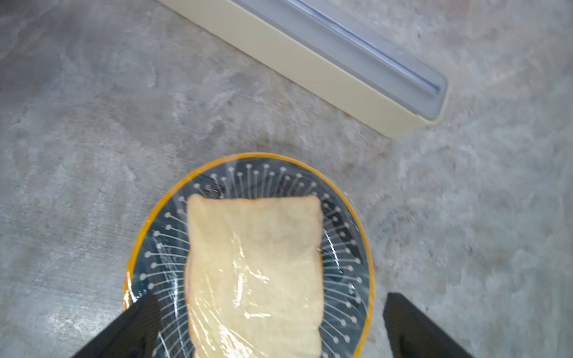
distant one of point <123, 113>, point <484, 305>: point <484, 305>
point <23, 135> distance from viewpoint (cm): 20.1
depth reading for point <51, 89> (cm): 21.0
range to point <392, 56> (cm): 22.4
